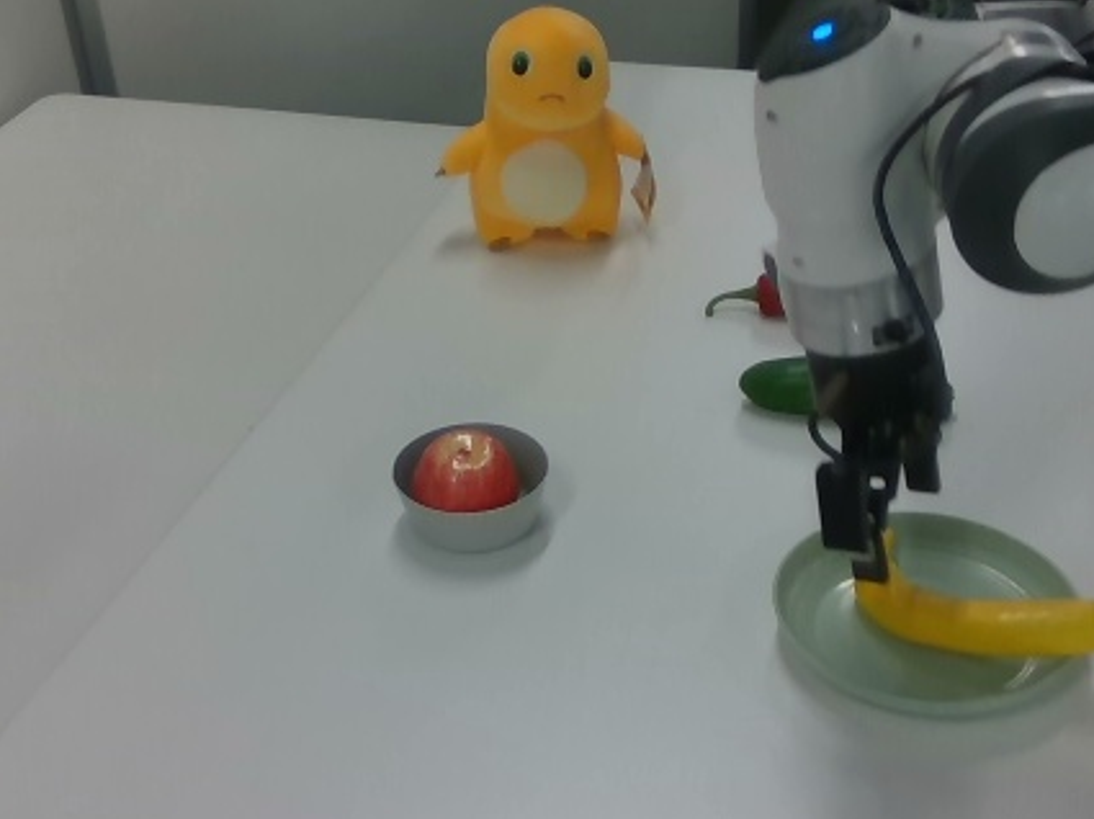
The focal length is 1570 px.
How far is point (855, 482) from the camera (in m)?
0.910
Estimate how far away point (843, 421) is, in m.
0.928
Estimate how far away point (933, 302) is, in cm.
88.1
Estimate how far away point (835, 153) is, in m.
0.810
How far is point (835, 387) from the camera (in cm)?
91.6
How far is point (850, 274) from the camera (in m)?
0.853
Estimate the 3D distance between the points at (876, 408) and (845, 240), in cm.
11.5
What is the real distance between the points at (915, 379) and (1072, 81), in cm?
19.9
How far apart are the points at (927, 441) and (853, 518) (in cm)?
11.8
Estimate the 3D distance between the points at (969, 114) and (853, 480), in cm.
22.5
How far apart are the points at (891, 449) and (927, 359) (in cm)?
6.4
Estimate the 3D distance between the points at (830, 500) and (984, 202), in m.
0.231
